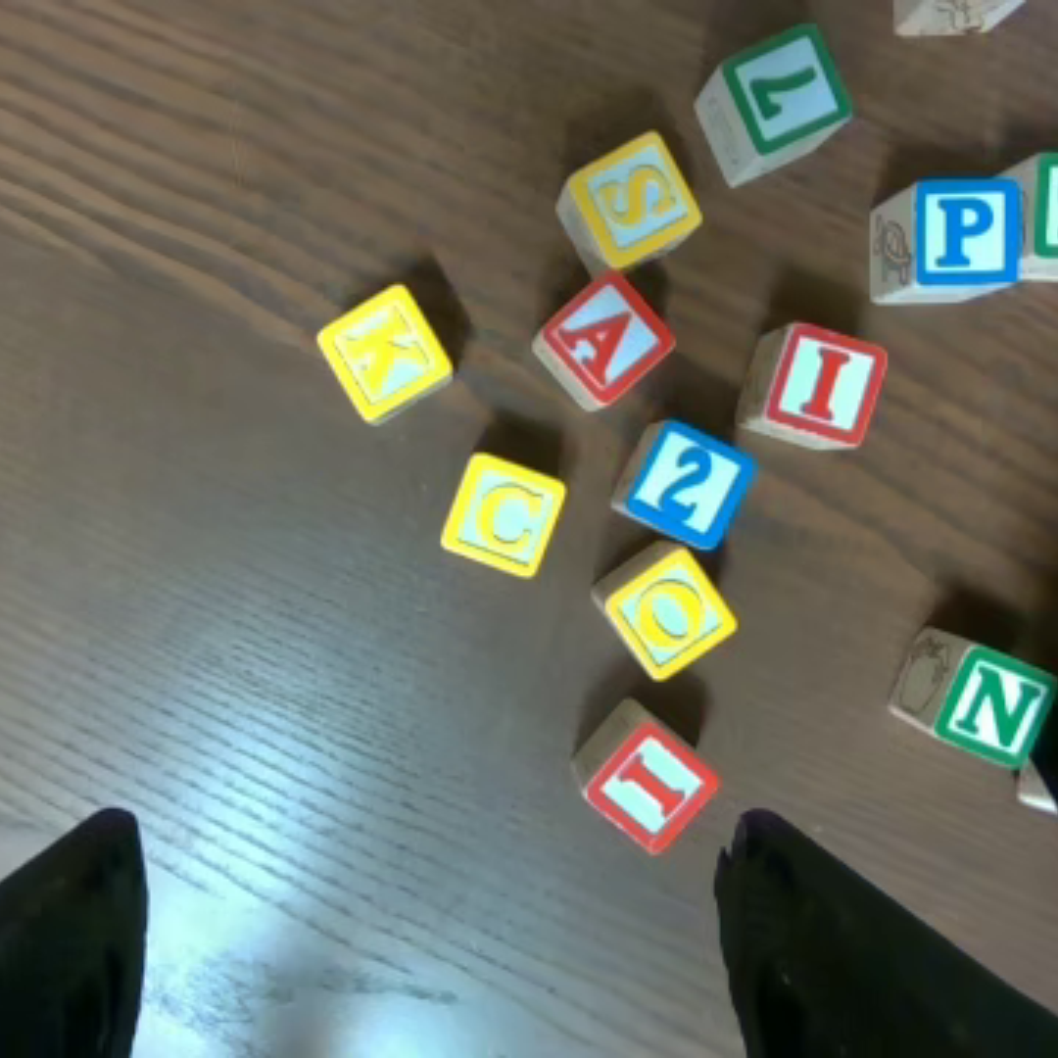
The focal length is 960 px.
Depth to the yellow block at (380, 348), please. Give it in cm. Roughly 27.6 cm.
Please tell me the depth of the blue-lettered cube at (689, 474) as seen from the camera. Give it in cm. Roughly 27.6 cm from the viewpoint.
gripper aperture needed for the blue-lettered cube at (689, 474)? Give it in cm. Just about 3.4 cm.
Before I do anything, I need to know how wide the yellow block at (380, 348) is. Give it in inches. Close to 1.2 in.
